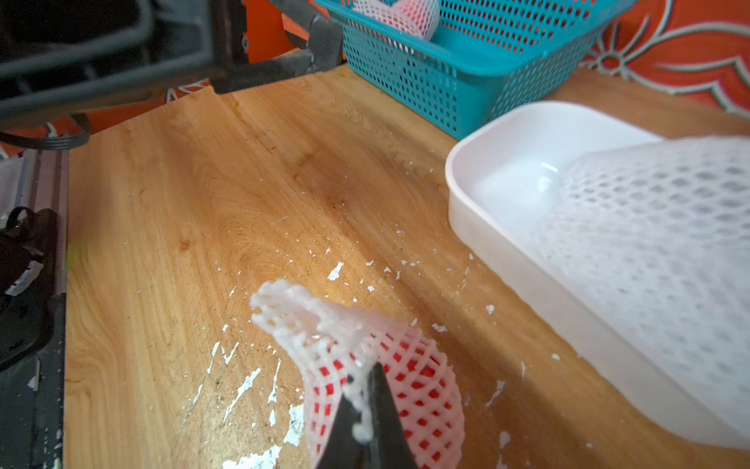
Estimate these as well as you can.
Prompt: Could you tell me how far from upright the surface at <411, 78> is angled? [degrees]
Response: 11

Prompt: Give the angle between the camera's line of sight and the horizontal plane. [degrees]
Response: 54

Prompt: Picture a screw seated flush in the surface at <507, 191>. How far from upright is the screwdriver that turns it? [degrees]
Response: 5

